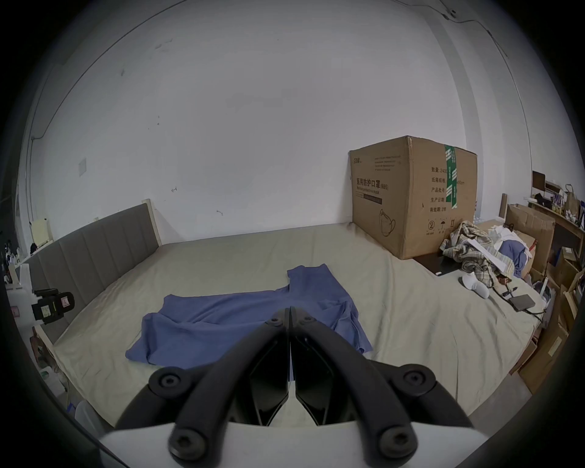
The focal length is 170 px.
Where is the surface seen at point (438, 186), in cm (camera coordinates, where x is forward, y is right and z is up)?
(52.3, 59.8, 19.8)

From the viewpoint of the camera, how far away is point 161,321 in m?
0.40

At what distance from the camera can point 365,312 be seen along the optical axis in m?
0.41

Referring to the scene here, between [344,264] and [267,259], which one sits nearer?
[344,264]

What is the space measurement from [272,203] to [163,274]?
0.77m

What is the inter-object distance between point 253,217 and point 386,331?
39.58 inches

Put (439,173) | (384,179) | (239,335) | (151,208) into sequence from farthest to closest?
(151,208), (384,179), (439,173), (239,335)

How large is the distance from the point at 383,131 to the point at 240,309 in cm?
132.7

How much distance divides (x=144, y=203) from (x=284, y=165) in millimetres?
1080

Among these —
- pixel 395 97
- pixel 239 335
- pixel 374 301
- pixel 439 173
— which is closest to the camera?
pixel 239 335

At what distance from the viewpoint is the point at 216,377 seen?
4.4 cm

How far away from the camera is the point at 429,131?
94.2 centimetres

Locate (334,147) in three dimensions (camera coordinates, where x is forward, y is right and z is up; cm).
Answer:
(101.4, 27.0, 56.6)

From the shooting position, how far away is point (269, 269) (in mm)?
673

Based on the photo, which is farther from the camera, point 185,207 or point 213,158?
point 185,207

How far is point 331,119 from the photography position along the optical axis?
3.098 ft

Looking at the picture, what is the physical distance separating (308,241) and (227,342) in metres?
0.65

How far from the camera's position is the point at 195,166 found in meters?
1.00

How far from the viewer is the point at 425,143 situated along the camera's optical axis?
18.52 inches

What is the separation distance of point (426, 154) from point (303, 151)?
0.73 meters

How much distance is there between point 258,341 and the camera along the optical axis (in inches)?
2.73

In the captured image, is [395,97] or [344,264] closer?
[344,264]

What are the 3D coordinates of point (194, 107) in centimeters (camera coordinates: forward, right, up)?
(84.8, -67.2, 87.0)
